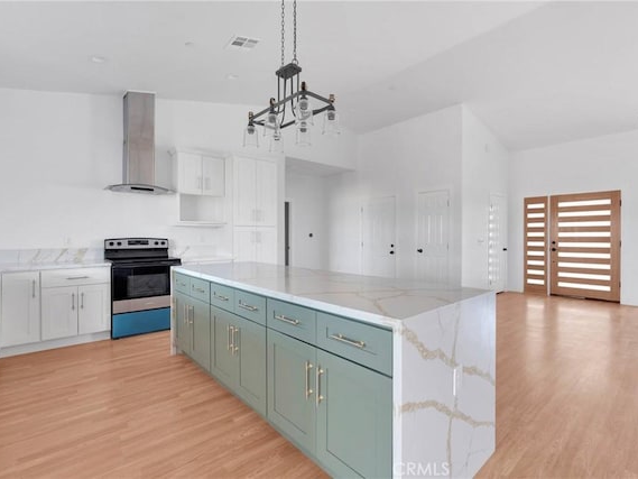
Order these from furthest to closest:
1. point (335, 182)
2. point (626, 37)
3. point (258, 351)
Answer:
point (335, 182)
point (626, 37)
point (258, 351)

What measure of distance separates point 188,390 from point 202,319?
54 cm

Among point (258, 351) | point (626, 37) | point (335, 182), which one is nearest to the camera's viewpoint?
point (258, 351)

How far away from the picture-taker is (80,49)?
3.38 m

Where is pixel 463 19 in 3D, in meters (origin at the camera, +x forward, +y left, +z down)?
(3.27, -1.39, -2.11)

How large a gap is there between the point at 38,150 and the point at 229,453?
4.26 metres

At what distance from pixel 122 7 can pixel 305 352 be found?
3036 mm

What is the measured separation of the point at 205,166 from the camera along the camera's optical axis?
16.4 feet

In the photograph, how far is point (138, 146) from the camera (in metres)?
4.54

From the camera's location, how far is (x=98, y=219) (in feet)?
14.7

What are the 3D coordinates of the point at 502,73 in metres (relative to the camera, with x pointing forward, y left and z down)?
(4.51, -2.45, -2.20)

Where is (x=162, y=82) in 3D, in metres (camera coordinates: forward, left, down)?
(4.31, 1.93, -1.94)

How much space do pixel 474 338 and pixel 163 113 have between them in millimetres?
4927

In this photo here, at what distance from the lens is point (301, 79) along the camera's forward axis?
4.49 m

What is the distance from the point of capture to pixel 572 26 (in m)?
3.43

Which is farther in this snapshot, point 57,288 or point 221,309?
point 57,288

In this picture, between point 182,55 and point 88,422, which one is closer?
point 88,422

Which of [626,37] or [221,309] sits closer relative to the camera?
[221,309]

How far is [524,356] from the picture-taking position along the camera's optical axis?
333cm

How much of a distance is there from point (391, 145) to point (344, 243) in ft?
7.94

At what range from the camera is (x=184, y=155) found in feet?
15.8

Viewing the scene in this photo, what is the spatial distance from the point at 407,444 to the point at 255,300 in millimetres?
1185

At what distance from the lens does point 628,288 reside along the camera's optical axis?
19.5ft
